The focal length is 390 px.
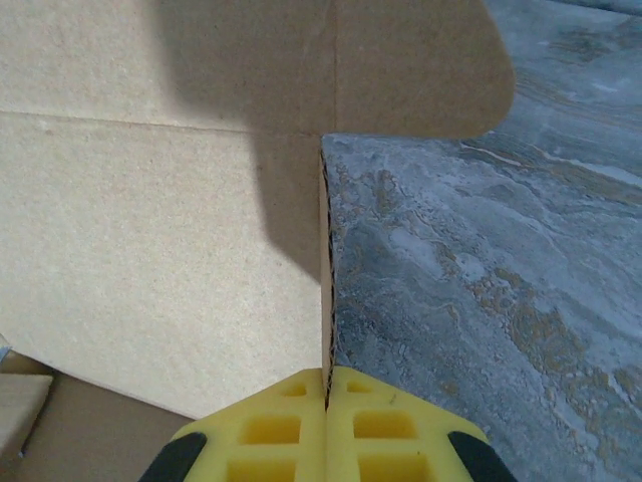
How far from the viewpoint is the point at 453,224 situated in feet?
0.742

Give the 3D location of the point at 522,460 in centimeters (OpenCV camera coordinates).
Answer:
(9.2, 10.1, 17.9)

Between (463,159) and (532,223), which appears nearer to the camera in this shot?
(532,223)

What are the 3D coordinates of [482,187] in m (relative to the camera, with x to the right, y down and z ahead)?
(0.094, -0.032, 0.229)

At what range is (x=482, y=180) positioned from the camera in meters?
0.231

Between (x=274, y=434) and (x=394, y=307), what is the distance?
0.507 feet

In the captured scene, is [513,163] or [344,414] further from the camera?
[513,163]

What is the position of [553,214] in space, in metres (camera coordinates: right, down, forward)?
(0.127, -0.015, 0.213)

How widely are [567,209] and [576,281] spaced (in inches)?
1.59

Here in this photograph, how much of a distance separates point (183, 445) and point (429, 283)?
0.582 ft

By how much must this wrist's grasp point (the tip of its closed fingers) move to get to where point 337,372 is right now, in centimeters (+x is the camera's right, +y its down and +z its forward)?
(0.2, -0.6, -0.6)

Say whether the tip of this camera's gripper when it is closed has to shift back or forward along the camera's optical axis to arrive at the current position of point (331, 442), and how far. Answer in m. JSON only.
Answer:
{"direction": "back", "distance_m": 0.032}

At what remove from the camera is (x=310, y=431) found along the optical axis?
65 millimetres

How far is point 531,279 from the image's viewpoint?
20.5cm

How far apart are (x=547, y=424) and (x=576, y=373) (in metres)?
0.028

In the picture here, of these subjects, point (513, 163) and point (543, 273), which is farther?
point (513, 163)

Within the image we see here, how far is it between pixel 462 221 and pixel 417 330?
0.068m

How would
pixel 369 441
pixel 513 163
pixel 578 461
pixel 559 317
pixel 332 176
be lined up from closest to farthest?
pixel 369 441, pixel 578 461, pixel 559 317, pixel 513 163, pixel 332 176

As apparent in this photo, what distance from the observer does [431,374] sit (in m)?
0.202

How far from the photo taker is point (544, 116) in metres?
0.234

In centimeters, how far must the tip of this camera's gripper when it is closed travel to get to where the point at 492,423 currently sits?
13.5

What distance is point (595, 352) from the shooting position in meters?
0.186

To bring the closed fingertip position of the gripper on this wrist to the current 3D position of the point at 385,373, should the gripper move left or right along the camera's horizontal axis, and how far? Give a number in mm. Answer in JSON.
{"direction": "right", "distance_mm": 33}

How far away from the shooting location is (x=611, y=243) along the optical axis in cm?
20.0

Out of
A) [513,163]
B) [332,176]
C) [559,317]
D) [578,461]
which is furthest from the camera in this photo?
[332,176]

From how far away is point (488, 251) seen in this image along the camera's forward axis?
0.708 ft

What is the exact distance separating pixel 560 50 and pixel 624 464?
23.2cm
